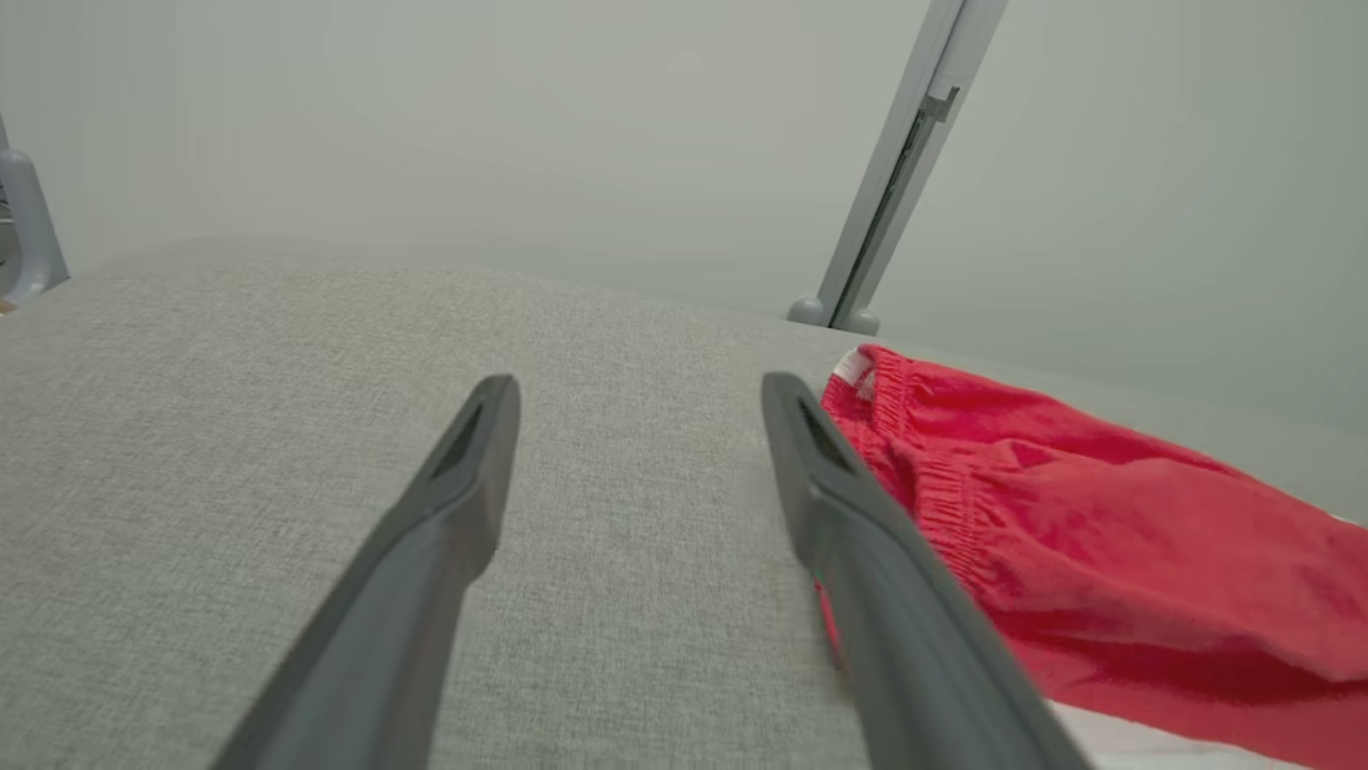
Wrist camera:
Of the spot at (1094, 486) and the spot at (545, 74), the spot at (545, 74) is higher.
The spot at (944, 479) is 0.023 m above the table.
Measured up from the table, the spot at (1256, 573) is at 0.029 m.
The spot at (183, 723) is 0.000 m above the table.
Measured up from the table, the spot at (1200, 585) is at 0.026 m.
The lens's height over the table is 0.177 m.
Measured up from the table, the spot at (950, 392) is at 0.026 m.
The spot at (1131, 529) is 0.030 m above the table.
